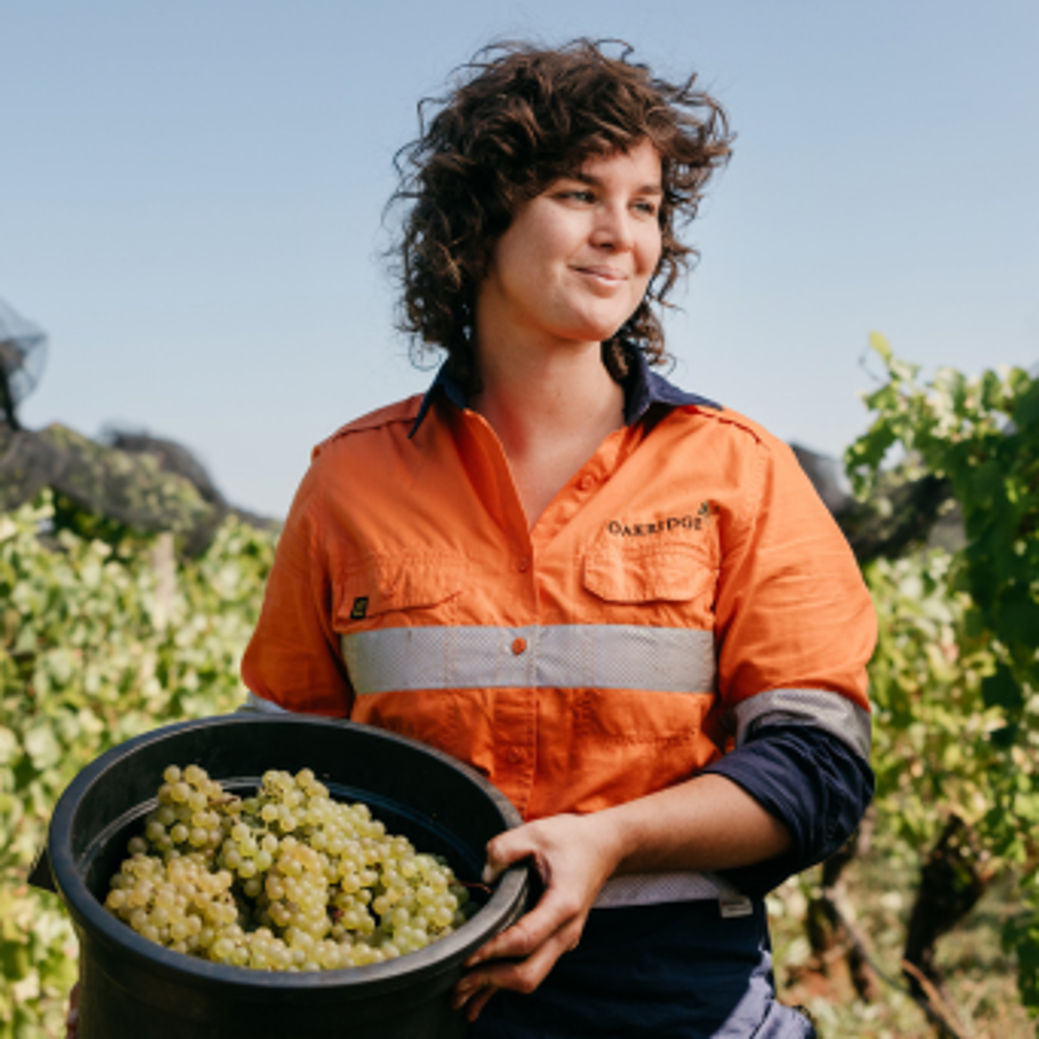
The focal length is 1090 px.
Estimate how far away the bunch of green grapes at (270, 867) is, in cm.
110.1
